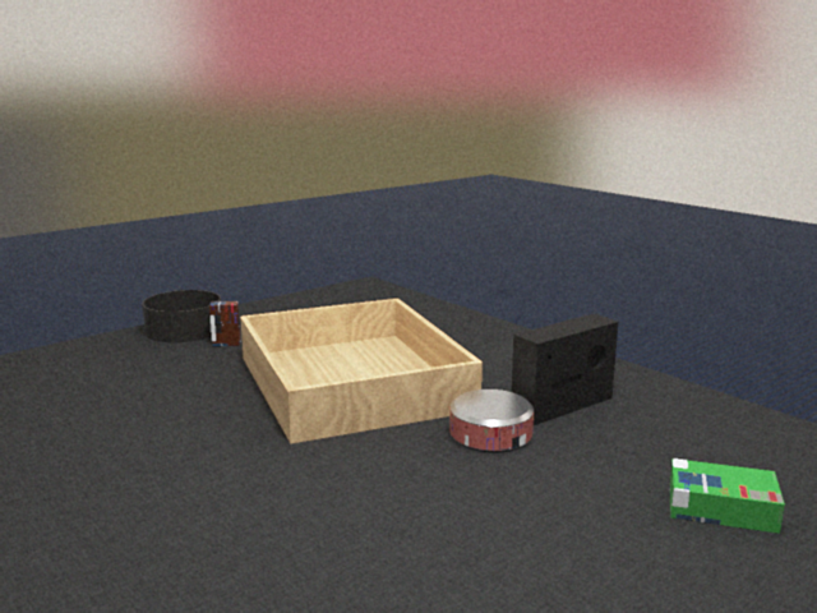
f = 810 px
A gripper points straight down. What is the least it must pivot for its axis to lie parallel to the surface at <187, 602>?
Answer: 90 degrees.
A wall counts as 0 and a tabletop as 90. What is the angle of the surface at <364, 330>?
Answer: 0 degrees.
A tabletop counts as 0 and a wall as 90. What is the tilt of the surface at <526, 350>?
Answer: 90 degrees.
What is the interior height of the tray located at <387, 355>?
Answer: 5.1 cm.
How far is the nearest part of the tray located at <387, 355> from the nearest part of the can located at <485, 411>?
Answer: 1.5 cm.
